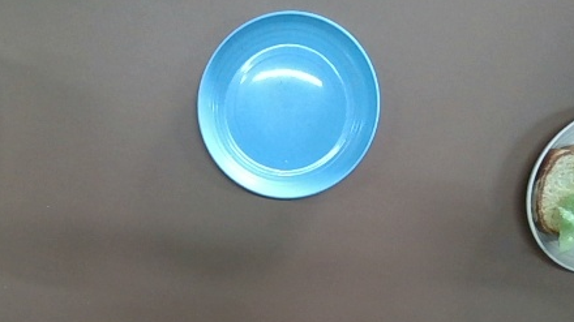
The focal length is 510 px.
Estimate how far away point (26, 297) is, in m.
0.625
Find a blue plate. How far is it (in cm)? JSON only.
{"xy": [290, 98], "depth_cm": 56.8}
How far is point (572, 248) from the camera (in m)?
0.604
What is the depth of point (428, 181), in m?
0.598
